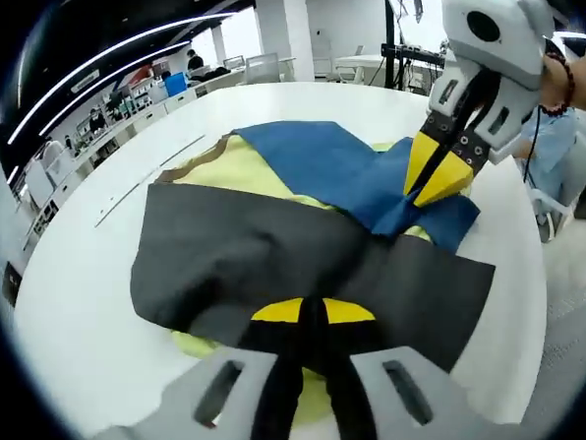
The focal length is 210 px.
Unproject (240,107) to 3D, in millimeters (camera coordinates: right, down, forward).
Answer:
(-146, -296, 485)

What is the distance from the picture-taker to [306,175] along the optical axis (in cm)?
20.8

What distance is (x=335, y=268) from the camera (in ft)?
0.42

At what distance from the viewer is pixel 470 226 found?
13.1cm

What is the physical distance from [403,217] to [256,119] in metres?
0.36

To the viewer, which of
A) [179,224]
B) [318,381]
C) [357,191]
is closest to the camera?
[318,381]

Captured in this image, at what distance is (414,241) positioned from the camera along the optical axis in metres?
0.13

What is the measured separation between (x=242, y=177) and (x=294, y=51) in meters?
4.28

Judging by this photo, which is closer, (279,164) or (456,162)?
(456,162)

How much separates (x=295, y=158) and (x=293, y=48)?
167.47 inches

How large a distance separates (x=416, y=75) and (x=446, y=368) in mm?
1979

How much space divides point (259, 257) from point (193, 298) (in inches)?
2.20

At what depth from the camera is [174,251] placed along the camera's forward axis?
0.534 ft

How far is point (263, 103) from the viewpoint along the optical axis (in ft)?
1.55

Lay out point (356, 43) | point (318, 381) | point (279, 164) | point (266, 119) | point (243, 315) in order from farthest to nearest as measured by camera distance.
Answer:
1. point (356, 43)
2. point (266, 119)
3. point (279, 164)
4. point (243, 315)
5. point (318, 381)

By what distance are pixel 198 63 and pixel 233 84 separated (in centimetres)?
187.6

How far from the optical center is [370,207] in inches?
5.89

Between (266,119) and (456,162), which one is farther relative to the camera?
(266,119)

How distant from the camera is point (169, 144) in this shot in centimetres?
41.6

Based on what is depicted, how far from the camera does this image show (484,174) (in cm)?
17.2

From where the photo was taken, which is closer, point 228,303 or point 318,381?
point 318,381

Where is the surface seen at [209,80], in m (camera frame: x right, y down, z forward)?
(-1.041, -1.652, 1.944)

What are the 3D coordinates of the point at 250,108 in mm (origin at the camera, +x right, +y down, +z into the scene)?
(-112, -275, 459)
